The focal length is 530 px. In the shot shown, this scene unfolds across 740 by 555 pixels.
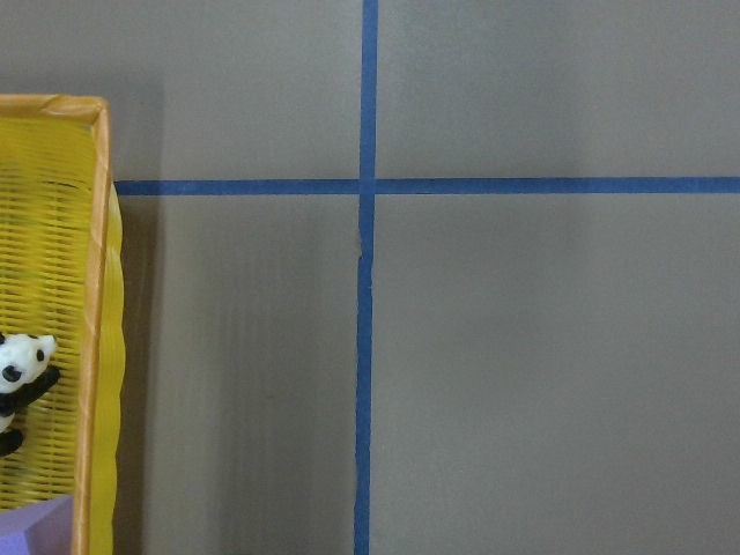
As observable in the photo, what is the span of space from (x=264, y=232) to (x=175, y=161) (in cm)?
7.7

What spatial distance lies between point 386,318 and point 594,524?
0.596ft

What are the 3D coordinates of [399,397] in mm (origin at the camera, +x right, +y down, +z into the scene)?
(18, 78, 343)

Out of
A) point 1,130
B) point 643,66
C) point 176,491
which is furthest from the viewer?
point 176,491

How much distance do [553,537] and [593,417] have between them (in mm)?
79

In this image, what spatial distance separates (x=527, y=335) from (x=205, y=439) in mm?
220

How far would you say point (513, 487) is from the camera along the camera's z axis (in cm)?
33.6

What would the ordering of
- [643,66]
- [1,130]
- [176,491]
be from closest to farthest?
[1,130] → [643,66] → [176,491]

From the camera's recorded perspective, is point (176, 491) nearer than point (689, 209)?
No

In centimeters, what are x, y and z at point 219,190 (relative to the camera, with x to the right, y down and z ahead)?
(-10.0, -5.6, 35.2)

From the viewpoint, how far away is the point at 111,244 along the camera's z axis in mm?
312

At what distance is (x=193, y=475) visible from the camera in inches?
13.88

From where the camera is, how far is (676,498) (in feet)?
1.076

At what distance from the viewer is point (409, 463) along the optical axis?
34.2 centimetres

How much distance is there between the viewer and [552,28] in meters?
0.337

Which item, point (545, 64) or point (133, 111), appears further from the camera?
point (133, 111)

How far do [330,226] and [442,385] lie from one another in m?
0.125

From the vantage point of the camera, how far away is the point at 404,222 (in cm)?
34.4

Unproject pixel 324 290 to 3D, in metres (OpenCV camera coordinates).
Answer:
(-0.031, 0.010, 0.348)

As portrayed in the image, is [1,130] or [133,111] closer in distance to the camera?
[1,130]

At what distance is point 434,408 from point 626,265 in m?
0.150

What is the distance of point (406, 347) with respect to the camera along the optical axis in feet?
1.126

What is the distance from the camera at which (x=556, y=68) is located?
1.104ft
